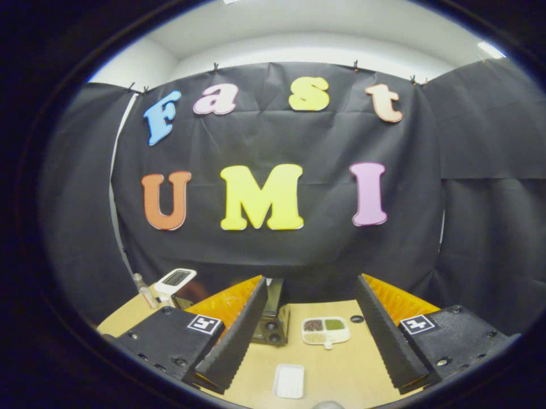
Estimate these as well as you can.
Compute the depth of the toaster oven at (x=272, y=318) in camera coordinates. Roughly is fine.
The camera is 15 in from the toaster oven at (x=272, y=318).
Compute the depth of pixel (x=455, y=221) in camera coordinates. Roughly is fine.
The camera is 21 in from pixel (x=455, y=221).
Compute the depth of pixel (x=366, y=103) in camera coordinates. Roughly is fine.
The camera is 27 in from pixel (x=366, y=103).
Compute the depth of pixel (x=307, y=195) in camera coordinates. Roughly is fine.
The camera is 29 in from pixel (x=307, y=195).
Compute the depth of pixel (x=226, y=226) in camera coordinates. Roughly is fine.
The camera is 31 in from pixel (x=226, y=226).
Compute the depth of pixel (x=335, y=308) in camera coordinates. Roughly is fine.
The camera is 24 in from pixel (x=335, y=308).
